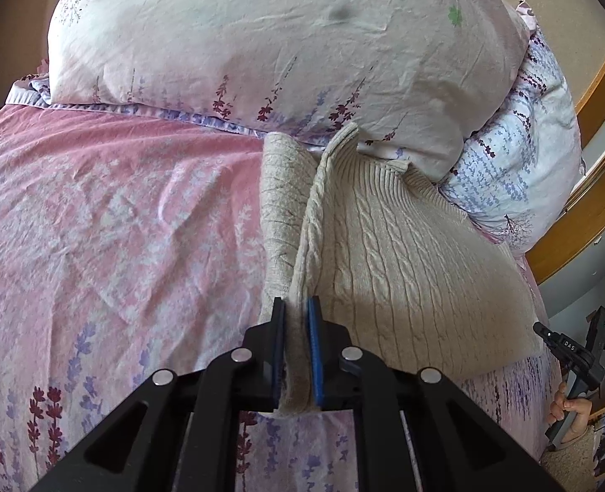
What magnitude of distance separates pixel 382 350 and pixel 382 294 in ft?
0.126

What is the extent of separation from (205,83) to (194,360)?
0.602 feet

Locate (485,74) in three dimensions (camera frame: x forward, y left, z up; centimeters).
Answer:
(18.1, -20.6, 18.9)

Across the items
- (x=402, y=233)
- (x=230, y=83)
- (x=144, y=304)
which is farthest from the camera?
(x=402, y=233)

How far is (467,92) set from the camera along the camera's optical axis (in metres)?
0.194

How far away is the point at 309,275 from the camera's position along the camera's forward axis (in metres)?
0.138

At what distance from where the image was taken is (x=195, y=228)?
0.488 feet

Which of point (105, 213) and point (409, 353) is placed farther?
point (409, 353)

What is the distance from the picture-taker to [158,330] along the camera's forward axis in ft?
0.348

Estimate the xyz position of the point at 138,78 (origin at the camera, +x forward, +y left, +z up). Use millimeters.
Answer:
(135, 125, 128)

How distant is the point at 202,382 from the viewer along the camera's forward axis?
62 mm

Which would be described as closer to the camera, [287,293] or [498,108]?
[287,293]

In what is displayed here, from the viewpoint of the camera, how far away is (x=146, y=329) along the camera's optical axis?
10.3 centimetres

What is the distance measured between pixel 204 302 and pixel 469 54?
12.22 inches

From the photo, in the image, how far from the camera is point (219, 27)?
12.0 cm

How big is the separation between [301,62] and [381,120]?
0.310ft

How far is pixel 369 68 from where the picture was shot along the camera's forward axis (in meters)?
0.164

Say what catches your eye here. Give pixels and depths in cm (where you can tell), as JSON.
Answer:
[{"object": "bed", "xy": [110, 221], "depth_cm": 12.1}, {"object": "pillows", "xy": [256, 45], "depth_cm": 13.7}, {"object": "beige cable-knit sweater", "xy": [402, 271]}]
